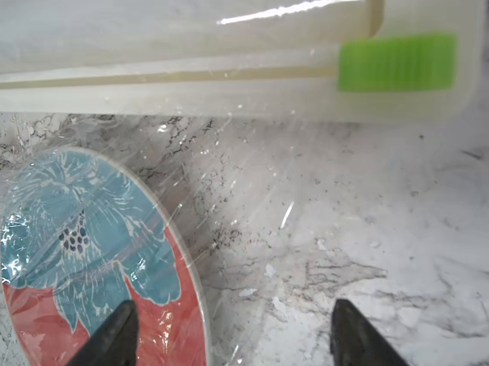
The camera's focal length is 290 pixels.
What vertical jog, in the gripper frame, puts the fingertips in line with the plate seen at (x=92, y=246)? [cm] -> down 7.1
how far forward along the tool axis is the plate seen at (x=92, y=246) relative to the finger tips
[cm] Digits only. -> 10.7
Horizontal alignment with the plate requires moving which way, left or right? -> left
